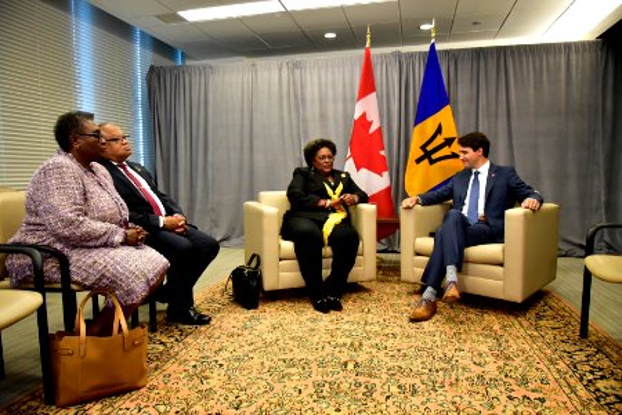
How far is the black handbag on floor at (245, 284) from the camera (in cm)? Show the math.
Opposite edges: (254, 253), (244, 308)
True span: about 36.6 cm
Span in pixels = sqrt((254 - 244)^2 + (308 - 253)^2) = 56 px
Focal length: about 450 px
Distance from the camera = focal length * true span / span in pixels = 450 * 36.6 / 56 = 294.1 cm
